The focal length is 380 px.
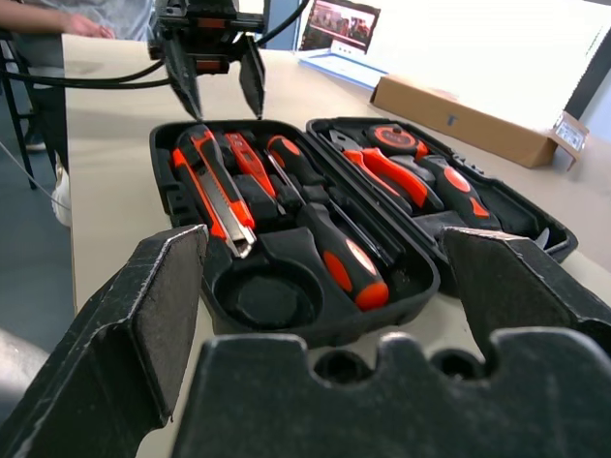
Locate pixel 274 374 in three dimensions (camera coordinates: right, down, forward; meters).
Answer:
(-0.004, 0.018, 0.048)

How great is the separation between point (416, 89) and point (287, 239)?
409mm

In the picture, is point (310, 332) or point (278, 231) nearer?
point (310, 332)

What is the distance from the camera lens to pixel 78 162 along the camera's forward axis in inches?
12.38

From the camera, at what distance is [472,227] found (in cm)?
29.3

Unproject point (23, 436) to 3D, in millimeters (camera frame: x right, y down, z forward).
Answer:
(-36, 27, 48)

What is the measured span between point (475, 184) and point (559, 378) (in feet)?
1.118

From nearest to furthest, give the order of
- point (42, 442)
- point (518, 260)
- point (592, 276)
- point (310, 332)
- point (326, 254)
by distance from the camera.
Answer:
1. point (42, 442)
2. point (518, 260)
3. point (310, 332)
4. point (326, 254)
5. point (592, 276)

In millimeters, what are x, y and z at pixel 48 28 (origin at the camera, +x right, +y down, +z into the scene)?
(-662, -517, 959)

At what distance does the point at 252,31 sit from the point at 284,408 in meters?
0.335

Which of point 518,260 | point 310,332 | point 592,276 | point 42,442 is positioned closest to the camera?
point 42,442

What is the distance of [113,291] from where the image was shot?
2.44 inches

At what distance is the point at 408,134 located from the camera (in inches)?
16.75

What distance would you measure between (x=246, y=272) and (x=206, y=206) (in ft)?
0.201

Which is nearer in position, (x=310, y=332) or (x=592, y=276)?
(x=310, y=332)

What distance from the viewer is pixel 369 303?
217mm

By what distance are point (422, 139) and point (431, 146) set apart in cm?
1.6

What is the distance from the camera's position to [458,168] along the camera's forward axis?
38.1 cm

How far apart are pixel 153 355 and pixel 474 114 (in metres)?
0.545

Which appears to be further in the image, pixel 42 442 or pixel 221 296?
pixel 221 296

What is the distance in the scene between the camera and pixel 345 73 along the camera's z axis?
0.686 metres

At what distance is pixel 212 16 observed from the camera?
285 millimetres

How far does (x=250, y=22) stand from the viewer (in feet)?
1.010
